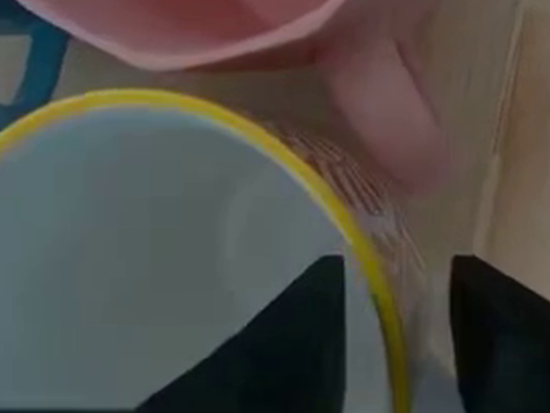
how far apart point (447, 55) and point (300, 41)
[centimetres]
about 24.2 centimeters

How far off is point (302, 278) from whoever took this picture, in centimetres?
about 9.6 centimeters

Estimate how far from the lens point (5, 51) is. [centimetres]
about 40.7 centimeters

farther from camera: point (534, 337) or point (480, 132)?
point (480, 132)

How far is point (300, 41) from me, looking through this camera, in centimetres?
about 10.0 centimeters

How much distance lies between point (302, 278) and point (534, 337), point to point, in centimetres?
about 3.5 centimeters

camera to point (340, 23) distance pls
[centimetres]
about 9.9 centimeters

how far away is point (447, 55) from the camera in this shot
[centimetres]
about 32.1 centimeters

